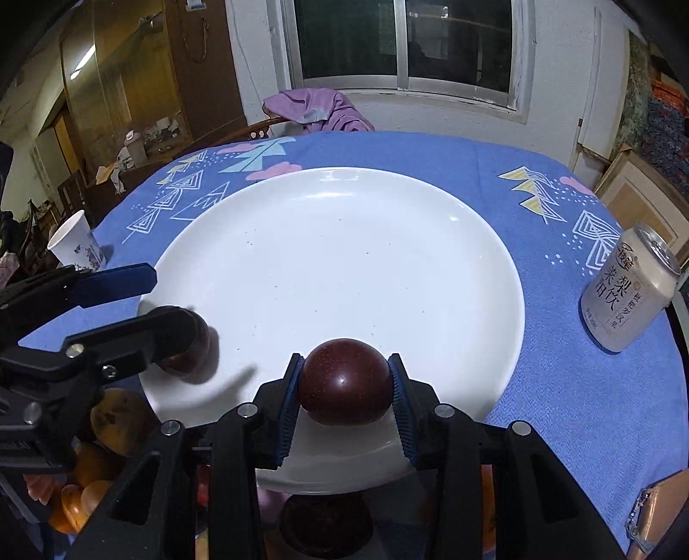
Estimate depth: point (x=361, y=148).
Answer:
I'd estimate 34.2 cm.
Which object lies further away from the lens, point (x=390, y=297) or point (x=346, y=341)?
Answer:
That's point (x=390, y=297).
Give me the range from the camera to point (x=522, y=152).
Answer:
Depth: 33.9 cm.
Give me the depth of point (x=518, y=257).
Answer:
Roughly 19.5 cm from the viewpoint.
